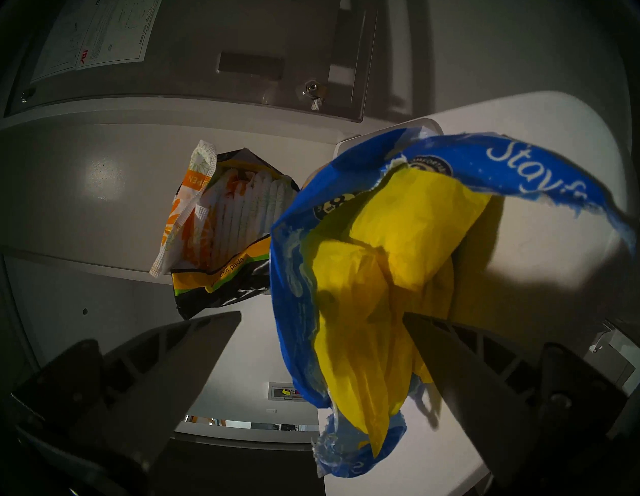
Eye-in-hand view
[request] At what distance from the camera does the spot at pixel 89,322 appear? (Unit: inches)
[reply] The camera's distance to the spot at pixel 89,322 comes out to 78.5 inches.
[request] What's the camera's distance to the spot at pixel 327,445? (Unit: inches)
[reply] The distance from the camera to the spot at pixel 327,445 is 4.1 inches.
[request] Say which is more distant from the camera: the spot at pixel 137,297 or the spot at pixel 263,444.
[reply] When the spot at pixel 137,297 and the spot at pixel 263,444 are compared by camera distance, the farther is the spot at pixel 137,297.
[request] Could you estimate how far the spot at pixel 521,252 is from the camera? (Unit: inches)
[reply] Relative to the camera, the spot at pixel 521,252 sits at a depth of 3.6 inches.
